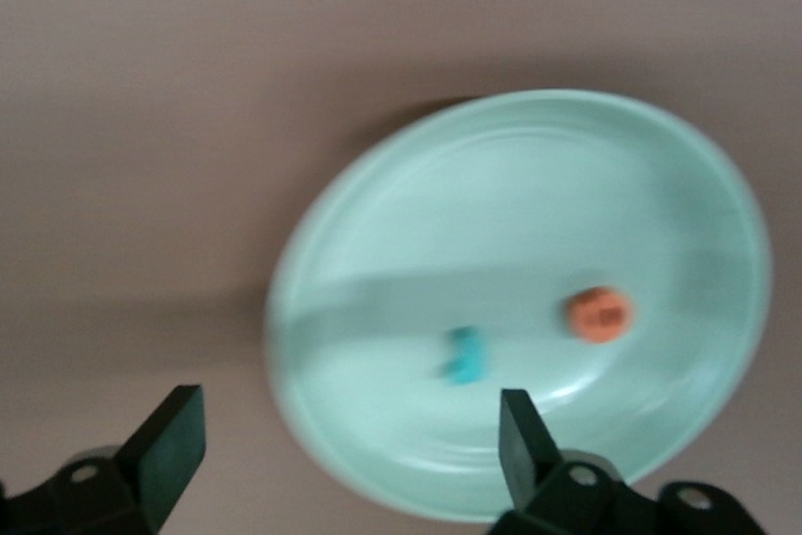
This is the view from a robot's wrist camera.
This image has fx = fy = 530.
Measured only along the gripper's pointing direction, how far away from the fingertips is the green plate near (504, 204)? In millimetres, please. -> 56
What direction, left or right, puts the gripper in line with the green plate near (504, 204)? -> right
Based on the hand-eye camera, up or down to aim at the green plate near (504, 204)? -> up
